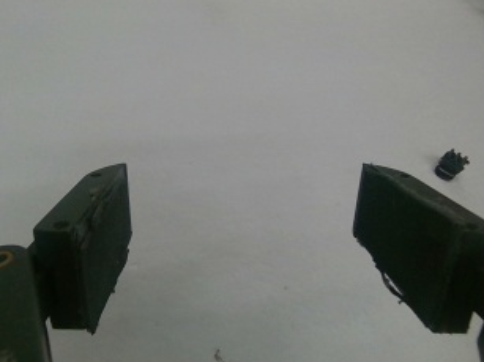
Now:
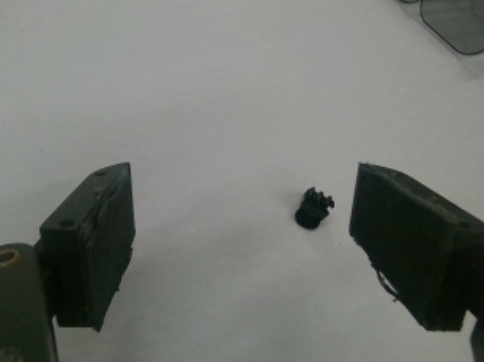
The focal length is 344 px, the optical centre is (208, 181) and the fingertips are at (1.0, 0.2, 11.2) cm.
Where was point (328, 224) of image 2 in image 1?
[461, 179]
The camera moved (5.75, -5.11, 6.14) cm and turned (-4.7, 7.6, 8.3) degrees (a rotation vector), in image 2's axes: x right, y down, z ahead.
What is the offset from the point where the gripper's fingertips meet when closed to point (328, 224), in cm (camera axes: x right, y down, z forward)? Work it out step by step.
In image 1: (461, 179)
Lens distortion: small
Without the rotation = (461, 179) rotated by (4.7, -7.6, -8.3) degrees = (394, 121)
Disparity in y = 121 - 224 = -103 px
Pixels from centre = 121 - 181 = -60 px
Depth = (focal length · move down - pixels from centre · move ahead) / disparity = (344 · (-5.11) - (-60) · 6.14) / (-103) = (-1757.84 - (-368.4)) / (-103) = -1389.44 / (-103) = 13.5 cm
Right of the camera = (x - centre x) · depth / focal length = (328 - 208) · 13.5 / 344 = 4.7 cm
Down from the camera = (y - centre y) · depth / focal length = (224 - 181) · 13.5 / 344 = 1.7 cm
From the fingertips = (right, down, depth) - fingertips = (4.7, 1.7, 13.5) - (1.0, 0.2, 11.2) = (3.7, 1.5, 2.3) cm
Would the fingertips close on that exact spot? no
